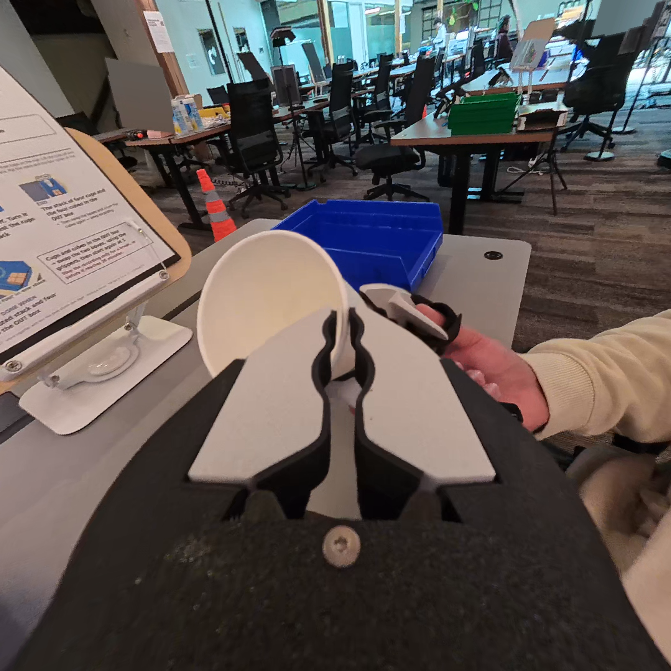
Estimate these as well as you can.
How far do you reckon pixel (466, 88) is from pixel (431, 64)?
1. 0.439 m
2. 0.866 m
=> 1
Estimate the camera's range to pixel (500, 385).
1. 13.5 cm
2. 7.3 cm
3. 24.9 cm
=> 3
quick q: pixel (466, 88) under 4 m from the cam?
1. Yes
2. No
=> 1
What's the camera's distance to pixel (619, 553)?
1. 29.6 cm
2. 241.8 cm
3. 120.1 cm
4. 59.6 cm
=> 1
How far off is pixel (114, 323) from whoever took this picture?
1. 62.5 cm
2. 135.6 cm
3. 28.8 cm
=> 1
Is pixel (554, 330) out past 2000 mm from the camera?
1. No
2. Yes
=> 1
